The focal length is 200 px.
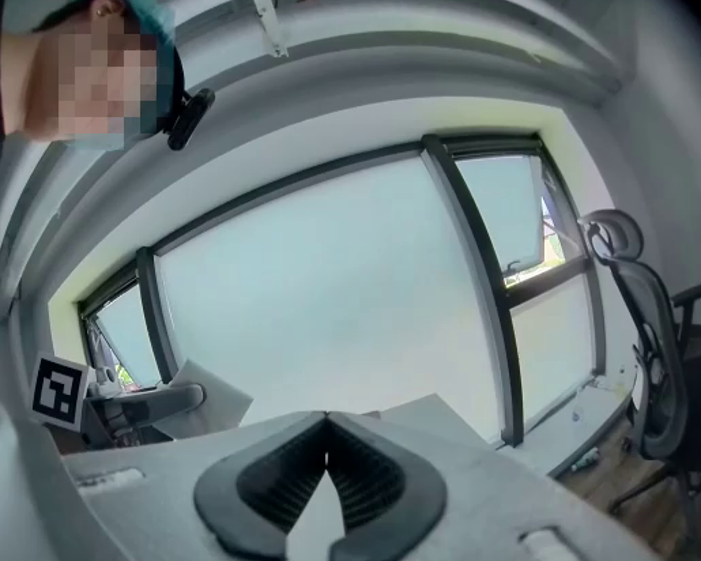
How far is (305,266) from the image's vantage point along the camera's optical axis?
94.0 cm

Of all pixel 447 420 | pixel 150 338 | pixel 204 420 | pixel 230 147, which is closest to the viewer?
pixel 204 420

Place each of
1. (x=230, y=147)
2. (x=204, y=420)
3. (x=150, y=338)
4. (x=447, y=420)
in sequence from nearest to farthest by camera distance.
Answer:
1. (x=204, y=420)
2. (x=447, y=420)
3. (x=230, y=147)
4. (x=150, y=338)

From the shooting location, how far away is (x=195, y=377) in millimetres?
176

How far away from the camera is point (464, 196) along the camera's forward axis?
0.911 metres

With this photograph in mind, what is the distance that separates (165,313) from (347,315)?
99.1cm

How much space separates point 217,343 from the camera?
873 mm

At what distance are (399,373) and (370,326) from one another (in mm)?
266

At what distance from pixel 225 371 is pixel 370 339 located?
0.748 m

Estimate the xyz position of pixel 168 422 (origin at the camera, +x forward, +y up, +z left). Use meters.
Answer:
(0.135, -0.145, 0.190)

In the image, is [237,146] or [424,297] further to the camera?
[424,297]

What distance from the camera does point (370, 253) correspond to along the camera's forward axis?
3.149ft

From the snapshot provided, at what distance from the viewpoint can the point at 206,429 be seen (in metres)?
0.158

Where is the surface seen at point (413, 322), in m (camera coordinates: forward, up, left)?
(0.926, -0.187, -0.292)

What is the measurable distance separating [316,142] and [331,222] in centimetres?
35.9

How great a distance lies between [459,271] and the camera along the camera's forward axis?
0.967m

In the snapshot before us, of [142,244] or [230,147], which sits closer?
[230,147]

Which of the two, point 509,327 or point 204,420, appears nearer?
point 204,420

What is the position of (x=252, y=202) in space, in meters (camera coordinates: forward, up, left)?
(0.920, 0.393, 0.466)

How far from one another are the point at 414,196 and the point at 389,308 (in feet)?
1.876

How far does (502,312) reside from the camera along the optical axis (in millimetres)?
840

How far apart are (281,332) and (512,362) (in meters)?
1.117

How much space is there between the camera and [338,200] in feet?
3.247
